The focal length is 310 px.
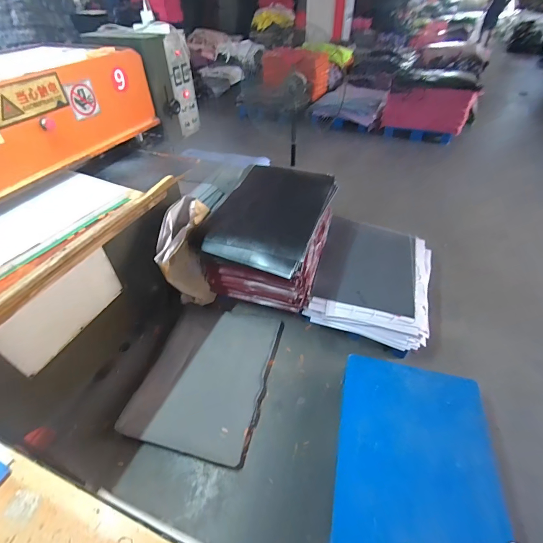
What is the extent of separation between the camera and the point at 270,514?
122.9 cm

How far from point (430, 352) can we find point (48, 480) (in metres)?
1.658

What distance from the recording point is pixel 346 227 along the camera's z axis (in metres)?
2.181

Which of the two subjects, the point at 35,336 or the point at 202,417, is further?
the point at 202,417

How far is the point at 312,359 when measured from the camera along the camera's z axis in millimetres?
1774

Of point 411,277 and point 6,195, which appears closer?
point 6,195

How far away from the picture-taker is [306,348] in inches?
71.48

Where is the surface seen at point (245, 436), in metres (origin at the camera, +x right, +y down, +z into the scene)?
(-0.119, 0.764, 1.432)

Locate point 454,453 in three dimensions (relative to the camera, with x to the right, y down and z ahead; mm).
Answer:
(711, 709, 1204)

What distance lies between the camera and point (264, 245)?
1.521 meters

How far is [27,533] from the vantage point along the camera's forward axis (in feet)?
2.142

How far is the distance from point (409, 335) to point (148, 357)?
1519mm

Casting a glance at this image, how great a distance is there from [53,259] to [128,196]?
40.0cm

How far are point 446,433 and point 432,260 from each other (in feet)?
3.959

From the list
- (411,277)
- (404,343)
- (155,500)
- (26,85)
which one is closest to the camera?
(26,85)

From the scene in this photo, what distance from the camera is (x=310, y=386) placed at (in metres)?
1.701

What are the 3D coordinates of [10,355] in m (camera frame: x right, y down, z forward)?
(-1.005, 0.323, 1.192)

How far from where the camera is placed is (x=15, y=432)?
49.35 inches

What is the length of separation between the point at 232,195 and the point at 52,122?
2.817 feet

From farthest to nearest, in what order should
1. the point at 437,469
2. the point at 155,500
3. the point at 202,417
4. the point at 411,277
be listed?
the point at 411,277, the point at 202,417, the point at 155,500, the point at 437,469

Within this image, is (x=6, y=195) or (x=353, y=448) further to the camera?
(x=353, y=448)

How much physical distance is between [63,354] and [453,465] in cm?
172.5

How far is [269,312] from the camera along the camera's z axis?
1981 mm
